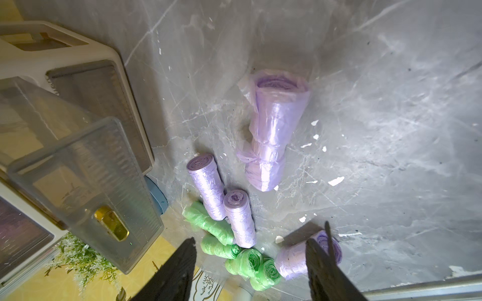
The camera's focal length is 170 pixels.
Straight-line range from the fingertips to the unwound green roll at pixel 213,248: 31.5 centimeters.
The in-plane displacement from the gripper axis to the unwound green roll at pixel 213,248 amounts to 7.3 centimeters left and 25.0 centimeters down.
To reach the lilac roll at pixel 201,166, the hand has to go left.
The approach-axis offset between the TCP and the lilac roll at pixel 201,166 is 12.7 centimeters.
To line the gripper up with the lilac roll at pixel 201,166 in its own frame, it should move 6.0 centimeters left and 2.8 centimeters down.
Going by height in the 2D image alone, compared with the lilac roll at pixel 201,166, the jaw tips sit lower.
